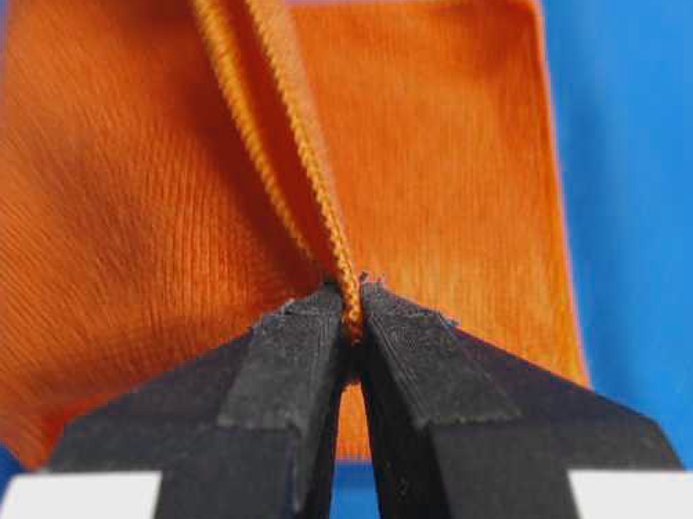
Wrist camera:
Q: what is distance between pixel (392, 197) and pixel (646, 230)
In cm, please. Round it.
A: ~8 centimeters
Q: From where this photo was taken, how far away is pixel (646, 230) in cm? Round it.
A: ~27 centimeters
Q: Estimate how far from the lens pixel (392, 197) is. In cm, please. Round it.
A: ~25 centimeters
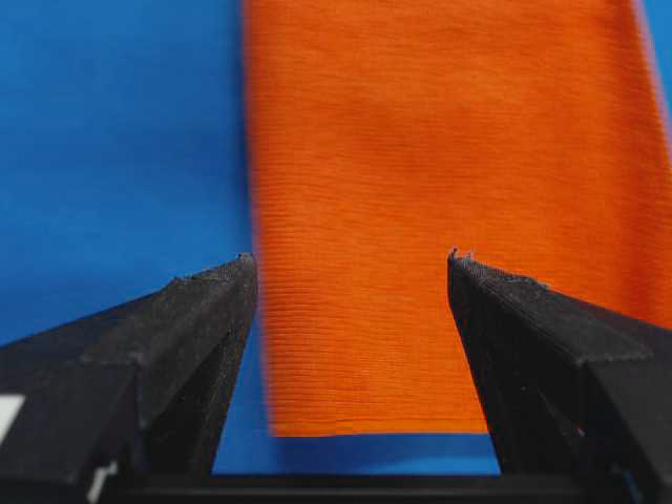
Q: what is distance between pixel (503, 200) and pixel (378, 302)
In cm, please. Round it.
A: ~6 centimeters
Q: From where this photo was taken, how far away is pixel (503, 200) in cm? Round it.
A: ~24 centimeters
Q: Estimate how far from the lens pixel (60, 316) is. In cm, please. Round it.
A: ~23 centimeters
